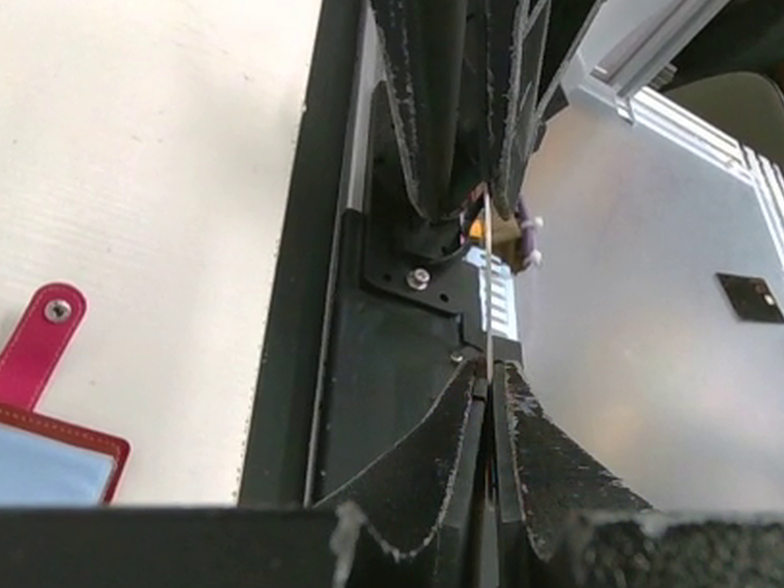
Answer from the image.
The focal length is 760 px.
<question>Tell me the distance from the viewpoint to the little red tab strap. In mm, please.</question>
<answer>around 308 millimetres</answer>
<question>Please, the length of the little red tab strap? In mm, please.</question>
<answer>around 53 millimetres</answer>
